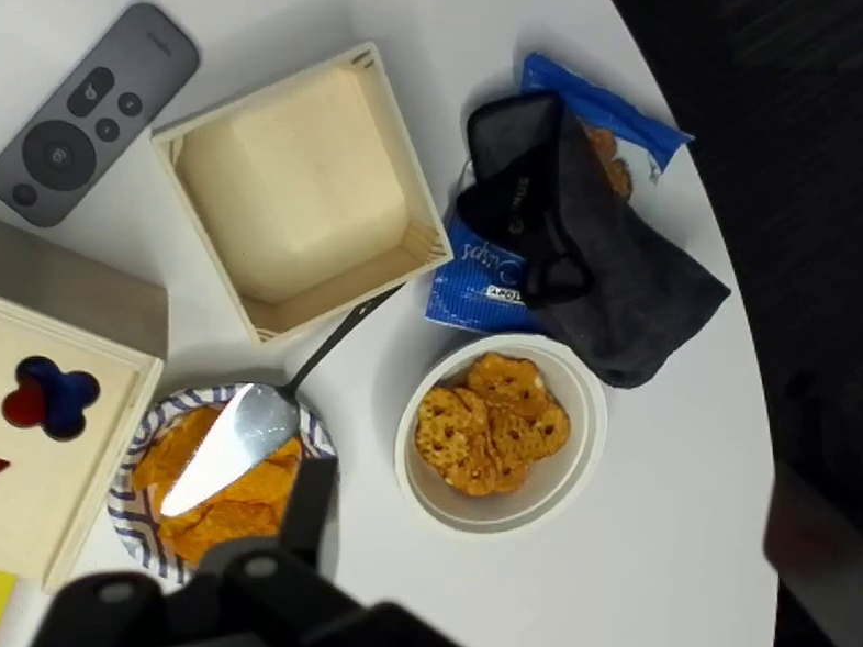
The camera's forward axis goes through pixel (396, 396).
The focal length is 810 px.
- how far is the grey remote from the camera along each axis (x right, y down, z forward)? give three numbers in millimetres.
= -154, -179, 457
